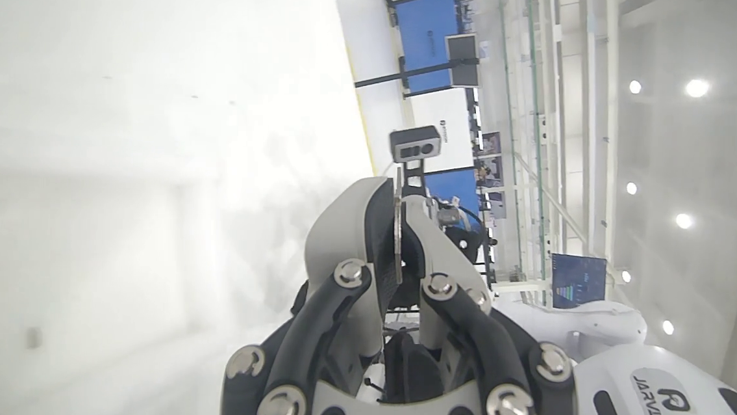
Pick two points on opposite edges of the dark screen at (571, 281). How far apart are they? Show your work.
Physical span ~ 57.0 cm
Edge pixels: (552, 281), (605, 281)
Span in pixels = 605 - 552 = 53 px
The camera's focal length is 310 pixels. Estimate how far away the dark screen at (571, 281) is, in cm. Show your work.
Depth = focal length * physical span / span in pixels = 310 * 57.0 / 53 = 333.4 cm
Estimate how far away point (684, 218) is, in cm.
356.8
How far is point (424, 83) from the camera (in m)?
4.09
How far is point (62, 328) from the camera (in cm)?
16.6
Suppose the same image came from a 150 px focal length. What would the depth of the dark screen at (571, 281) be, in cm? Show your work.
Depth = focal length * physical span / span in pixels = 150 * 57.0 / 53 = 161.3 cm
